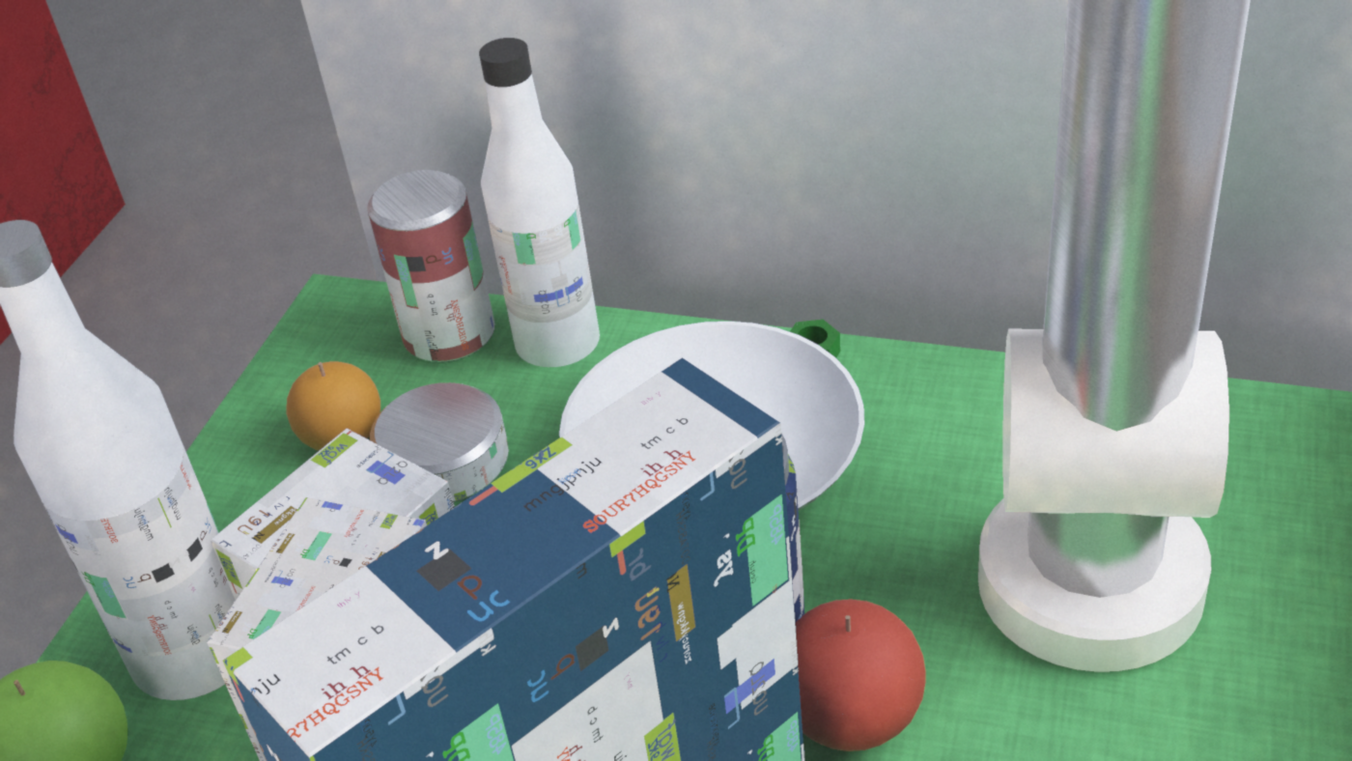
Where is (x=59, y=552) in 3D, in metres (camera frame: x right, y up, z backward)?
(-0.801, -0.224, -2.105)

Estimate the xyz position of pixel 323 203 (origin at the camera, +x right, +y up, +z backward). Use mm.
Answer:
(-577, 290, -2651)

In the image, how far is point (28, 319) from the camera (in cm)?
77.1

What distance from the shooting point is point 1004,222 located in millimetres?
1137

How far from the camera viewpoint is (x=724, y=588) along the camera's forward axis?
0.65m

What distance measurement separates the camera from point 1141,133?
0.68 m

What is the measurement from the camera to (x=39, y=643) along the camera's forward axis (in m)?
1.99

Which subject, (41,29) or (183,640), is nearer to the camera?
(183,640)

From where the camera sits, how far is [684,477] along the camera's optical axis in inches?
23.60

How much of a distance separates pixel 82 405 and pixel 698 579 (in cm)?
35.1

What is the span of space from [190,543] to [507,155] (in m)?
0.31

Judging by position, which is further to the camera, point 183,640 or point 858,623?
point 183,640

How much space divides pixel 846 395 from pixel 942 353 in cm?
10.6

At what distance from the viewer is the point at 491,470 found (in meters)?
1.03

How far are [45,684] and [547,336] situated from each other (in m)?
0.40

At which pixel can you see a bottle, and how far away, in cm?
(534, 217), 103.3 cm

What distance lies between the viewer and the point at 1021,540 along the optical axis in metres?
0.91

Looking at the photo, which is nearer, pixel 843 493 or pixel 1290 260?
pixel 843 493
